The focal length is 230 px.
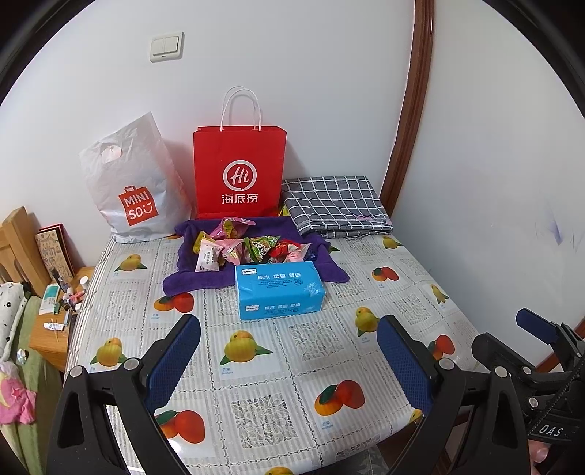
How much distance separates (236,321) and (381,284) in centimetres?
34.5

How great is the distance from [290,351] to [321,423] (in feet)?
0.440

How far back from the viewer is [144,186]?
0.425m

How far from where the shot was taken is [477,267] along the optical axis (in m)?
0.508

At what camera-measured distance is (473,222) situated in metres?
0.508

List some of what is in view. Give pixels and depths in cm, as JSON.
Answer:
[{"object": "blue tissue pack", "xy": [280, 290], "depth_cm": 38.2}, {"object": "purple cloth", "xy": [205, 279], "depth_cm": 42.3}, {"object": "snacks", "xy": [248, 245], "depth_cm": 45.0}, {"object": "white bag", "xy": [137, 182], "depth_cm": 41.3}, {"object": "red bag", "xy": [240, 171], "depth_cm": 52.4}]

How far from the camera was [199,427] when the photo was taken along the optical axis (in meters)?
0.224

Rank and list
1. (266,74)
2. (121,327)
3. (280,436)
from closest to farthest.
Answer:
(280,436) < (121,327) < (266,74)

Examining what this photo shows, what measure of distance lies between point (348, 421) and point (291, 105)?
2.441 ft

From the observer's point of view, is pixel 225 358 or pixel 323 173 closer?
pixel 225 358

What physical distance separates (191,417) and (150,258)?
0.380 m

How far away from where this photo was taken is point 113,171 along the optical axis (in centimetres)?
36.5

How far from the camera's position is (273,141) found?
1.642 ft

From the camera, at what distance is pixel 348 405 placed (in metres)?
0.281

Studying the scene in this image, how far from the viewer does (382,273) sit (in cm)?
54.2

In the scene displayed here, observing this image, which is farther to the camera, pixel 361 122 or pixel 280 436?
pixel 361 122

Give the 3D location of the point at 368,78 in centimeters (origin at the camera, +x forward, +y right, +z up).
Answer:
(53.3, 25.6, 56.9)

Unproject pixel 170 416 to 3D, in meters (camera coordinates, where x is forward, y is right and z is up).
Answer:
(0.224, -0.171, -0.233)
